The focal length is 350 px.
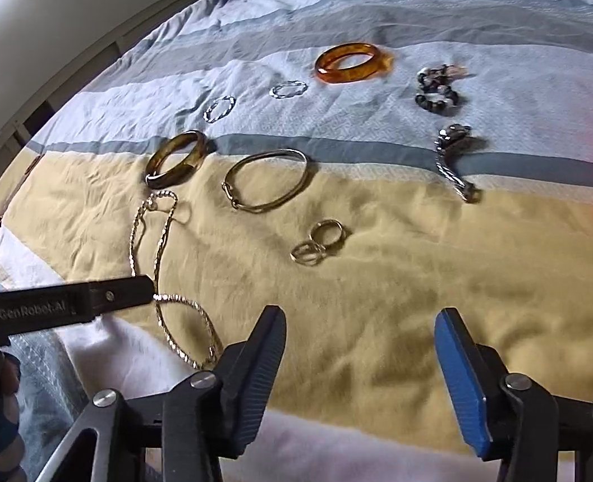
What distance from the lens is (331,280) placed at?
183mm

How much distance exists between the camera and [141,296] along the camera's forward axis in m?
0.191

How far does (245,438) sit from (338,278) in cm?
12.1

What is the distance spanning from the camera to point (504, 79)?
240 mm

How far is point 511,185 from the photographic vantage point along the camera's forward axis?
18.1cm

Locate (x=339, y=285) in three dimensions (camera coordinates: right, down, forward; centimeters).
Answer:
(2.2, 2.4, 18.0)

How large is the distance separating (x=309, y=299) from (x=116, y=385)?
5.44 inches

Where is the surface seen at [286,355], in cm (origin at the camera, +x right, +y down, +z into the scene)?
(-0.6, 5.7, 16.8)

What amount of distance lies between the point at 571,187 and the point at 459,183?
76 millimetres

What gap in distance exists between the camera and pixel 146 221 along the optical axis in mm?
279

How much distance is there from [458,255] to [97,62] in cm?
174.7

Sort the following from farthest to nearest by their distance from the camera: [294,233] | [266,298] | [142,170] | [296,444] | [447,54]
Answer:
[142,170] → [447,54] → [294,233] → [266,298] → [296,444]

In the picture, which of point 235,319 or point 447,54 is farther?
point 447,54

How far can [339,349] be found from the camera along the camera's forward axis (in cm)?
16.2

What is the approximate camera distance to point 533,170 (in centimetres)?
17.9

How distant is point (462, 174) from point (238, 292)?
0.515ft

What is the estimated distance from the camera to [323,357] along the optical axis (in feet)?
0.533

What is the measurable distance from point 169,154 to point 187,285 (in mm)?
189

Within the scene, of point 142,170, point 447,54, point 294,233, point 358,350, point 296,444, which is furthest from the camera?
point 142,170

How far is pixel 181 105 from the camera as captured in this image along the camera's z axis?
0.420m

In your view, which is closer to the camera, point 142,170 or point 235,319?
point 235,319

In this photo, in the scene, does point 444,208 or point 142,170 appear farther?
point 142,170

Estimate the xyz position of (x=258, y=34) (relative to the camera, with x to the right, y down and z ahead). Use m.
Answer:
(-0.081, -0.357, 0.528)
